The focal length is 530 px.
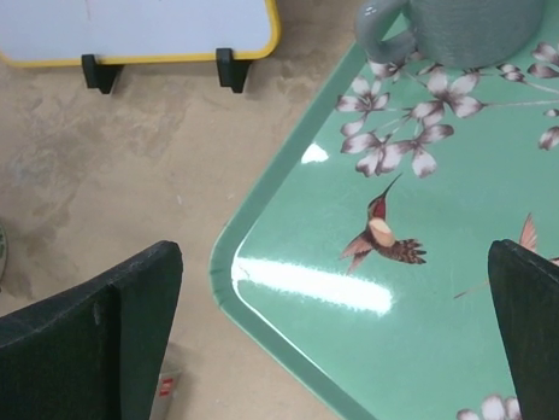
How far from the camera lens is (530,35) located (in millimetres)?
348

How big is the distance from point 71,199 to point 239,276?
0.201 m

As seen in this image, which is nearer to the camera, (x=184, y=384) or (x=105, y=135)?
(x=184, y=384)

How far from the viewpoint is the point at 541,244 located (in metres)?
0.325

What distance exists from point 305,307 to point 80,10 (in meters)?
0.328

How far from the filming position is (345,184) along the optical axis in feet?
1.295

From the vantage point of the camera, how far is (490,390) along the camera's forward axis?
12.59 inches

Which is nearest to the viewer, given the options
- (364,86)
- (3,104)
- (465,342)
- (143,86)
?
(465,342)

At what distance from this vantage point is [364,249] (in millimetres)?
377

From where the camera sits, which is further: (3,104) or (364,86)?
(3,104)

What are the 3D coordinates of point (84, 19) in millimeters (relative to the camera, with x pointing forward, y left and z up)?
(482, 172, 169)

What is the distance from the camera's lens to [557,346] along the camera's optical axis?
98 mm

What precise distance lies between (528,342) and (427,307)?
0.790ft

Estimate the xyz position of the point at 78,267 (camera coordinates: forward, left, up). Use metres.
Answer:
(0.493, 0.178, -0.051)

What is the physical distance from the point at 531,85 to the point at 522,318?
28.5 centimetres

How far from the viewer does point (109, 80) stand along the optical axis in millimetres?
514

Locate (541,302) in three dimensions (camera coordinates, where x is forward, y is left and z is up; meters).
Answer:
(0.106, -0.056, -0.020)

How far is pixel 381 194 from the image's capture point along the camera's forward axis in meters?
0.381

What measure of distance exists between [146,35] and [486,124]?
0.957 feet

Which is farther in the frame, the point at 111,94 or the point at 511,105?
the point at 111,94

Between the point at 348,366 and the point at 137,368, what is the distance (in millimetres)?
264

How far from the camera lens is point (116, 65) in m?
0.520

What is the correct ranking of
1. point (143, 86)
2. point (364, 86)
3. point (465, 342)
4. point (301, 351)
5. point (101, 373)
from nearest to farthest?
point (101, 373)
point (465, 342)
point (301, 351)
point (364, 86)
point (143, 86)
